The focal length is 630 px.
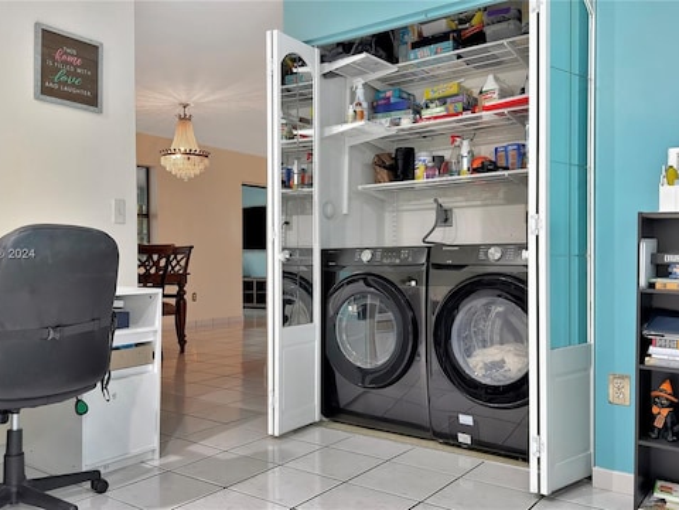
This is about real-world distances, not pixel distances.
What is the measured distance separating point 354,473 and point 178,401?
1.64 metres

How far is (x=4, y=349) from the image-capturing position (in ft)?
6.28

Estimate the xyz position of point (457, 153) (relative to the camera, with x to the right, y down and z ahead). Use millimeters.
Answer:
(664, -571, 3613)

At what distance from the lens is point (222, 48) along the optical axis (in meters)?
4.43

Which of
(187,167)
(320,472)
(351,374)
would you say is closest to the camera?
(320,472)

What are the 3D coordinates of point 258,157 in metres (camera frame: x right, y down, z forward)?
(-1.15, -1.37, 8.89)

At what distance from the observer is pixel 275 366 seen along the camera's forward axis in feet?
10.2

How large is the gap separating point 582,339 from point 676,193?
684 millimetres

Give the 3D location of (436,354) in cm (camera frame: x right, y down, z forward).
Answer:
(46, 47, 304)

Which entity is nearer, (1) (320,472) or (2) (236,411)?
(1) (320,472)

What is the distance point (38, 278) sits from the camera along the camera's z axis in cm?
193

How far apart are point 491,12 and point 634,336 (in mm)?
1722

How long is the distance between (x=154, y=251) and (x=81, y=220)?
106 inches

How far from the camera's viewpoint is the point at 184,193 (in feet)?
25.7

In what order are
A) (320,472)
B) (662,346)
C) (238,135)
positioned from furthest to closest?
(238,135)
(320,472)
(662,346)

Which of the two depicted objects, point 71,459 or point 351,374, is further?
point 351,374

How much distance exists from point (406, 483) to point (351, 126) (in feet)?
6.12

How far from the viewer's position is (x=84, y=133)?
10.2 ft

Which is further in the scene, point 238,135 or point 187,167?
point 238,135

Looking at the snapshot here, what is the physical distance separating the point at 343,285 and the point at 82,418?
4.78 ft

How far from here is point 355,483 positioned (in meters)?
2.54

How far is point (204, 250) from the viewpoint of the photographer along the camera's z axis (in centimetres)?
813

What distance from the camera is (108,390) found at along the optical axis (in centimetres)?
259
